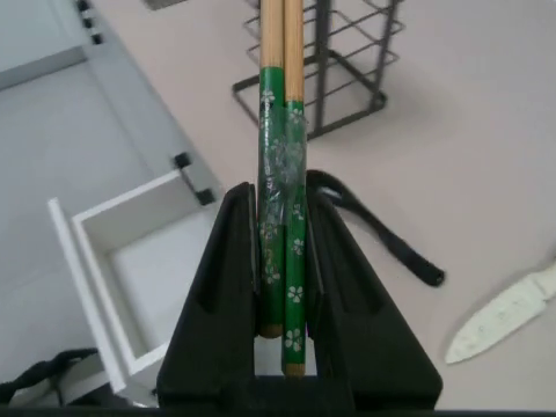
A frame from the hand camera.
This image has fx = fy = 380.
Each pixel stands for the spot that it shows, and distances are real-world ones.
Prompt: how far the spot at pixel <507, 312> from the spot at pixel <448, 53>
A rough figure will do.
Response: about 0.43 metres

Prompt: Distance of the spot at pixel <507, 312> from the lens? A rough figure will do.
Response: about 0.37 metres

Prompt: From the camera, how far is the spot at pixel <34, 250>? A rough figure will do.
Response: about 1.26 metres

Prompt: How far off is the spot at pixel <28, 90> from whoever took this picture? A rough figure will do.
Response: about 1.70 metres

